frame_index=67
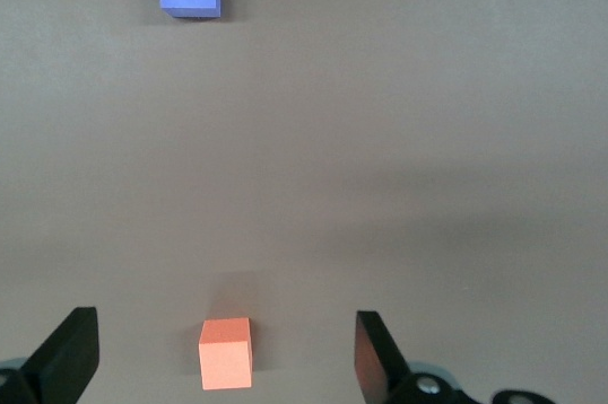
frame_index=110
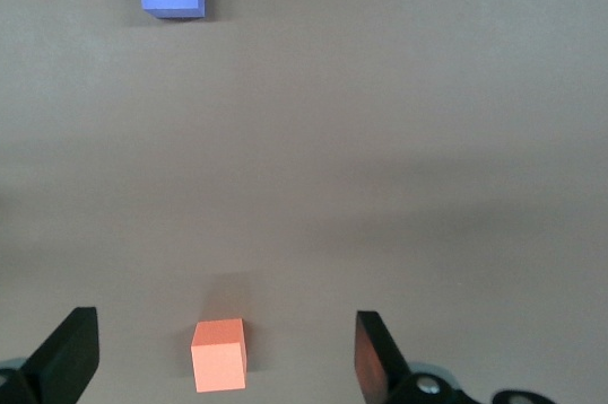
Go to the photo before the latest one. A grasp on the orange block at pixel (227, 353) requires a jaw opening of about 6.5 centimeters.
